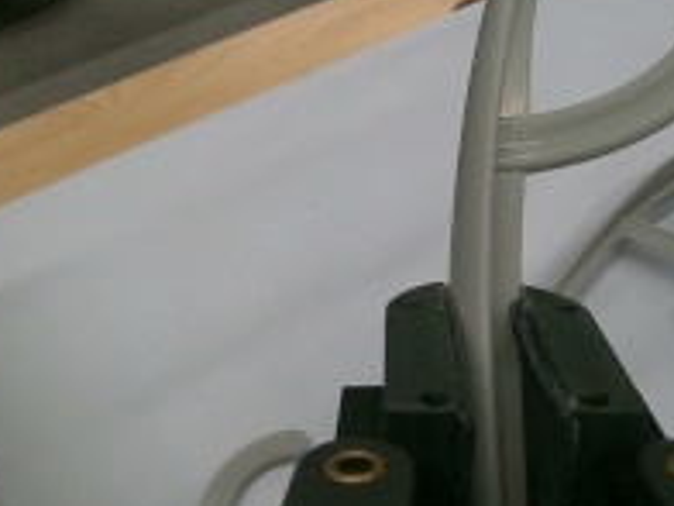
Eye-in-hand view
greater camera distance (the bar at (x=496, y=411), the spot at pixel (x=617, y=211)): the spot at pixel (x=617, y=211)
distant one of the spot at pixel (x=362, y=232), the spot at pixel (x=42, y=118): the spot at pixel (x=42, y=118)
dist the spot at pixel (x=273, y=101) to the bar at (x=496, y=411): 352mm
